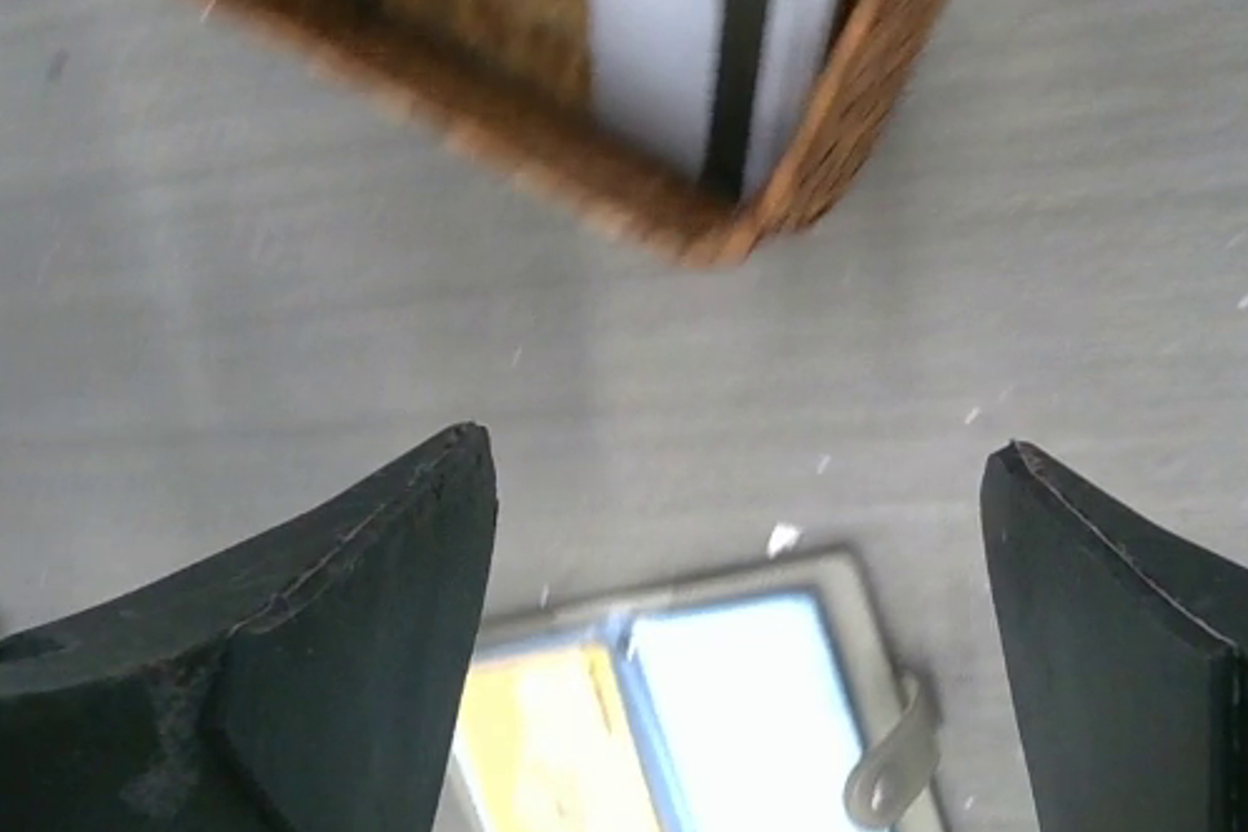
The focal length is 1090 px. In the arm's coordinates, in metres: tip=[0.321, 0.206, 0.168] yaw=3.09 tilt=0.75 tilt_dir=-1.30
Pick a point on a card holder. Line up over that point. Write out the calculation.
Card holder: at (710, 760)
Where the gripper would land: (912, 303)
Error right in the picture ~ -0.057 m
Error up in the picture ~ -0.142 m
Picture right, in the arm's axes = (cos(yaw), sin(yaw)) = (cos(3.09), sin(3.09)) = (-0.999, 0.052)
Picture up, in the arm's axes = (-sin(yaw), cos(yaw)) = (-0.052, -0.999)
Move = error right * picture right + error up * picture up = -0.057 * (-0.999, 0.052) + (-0.142) * (-0.052, -0.999) = (0.064, 0.139) m
Target = tip + move = (0.321, 0.206) + (0.064, 0.139) = (0.385, 0.345) m
Distance to move = sqrt(0.064**2 + 0.139**2) = 0.153 m
Lined up before the move (within 0.02 m)? 0.153 >= 0.02, so no
